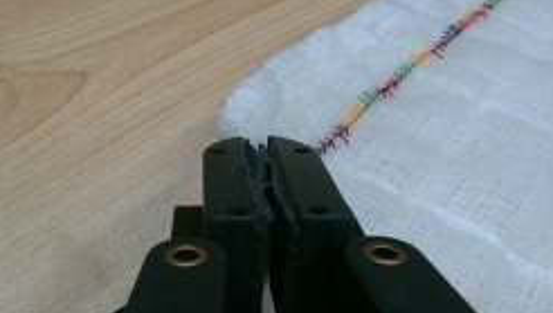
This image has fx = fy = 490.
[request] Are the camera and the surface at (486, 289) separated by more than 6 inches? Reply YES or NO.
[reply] NO
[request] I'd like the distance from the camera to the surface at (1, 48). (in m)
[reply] 0.140 meters
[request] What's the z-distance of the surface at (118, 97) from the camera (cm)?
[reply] 13.8 centimeters
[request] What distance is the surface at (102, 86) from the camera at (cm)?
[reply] 13.9 centimeters
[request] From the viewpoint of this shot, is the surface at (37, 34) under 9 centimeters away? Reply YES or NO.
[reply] NO
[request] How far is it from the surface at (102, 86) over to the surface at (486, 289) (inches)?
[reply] 4.4 inches
